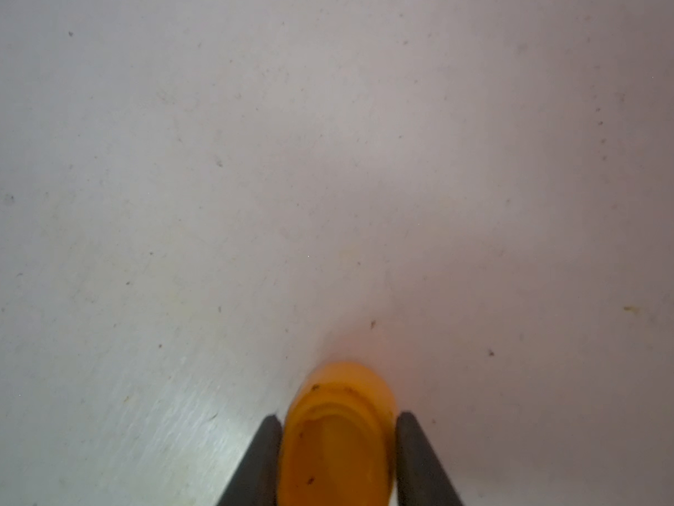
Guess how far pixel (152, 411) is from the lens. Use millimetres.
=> 125 millimetres.
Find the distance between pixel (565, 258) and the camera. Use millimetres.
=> 111 millimetres.
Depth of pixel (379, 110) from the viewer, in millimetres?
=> 117 millimetres.
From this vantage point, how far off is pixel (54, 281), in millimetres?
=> 129 millimetres.
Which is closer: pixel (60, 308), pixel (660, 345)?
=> Pixel (660, 345).
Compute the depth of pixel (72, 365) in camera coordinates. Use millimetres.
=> 128 millimetres.
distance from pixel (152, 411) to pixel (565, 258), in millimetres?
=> 136 millimetres.
